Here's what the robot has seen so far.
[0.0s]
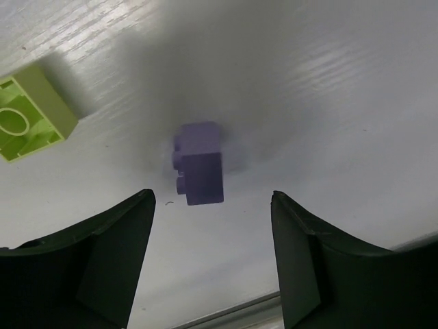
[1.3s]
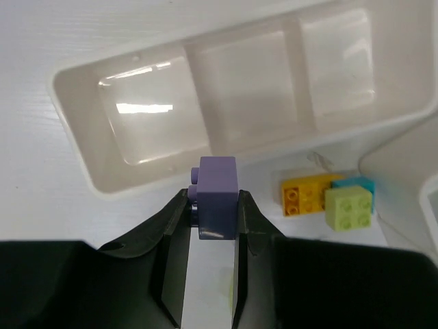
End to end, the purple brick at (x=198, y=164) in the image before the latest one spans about 4.3 centimetres.
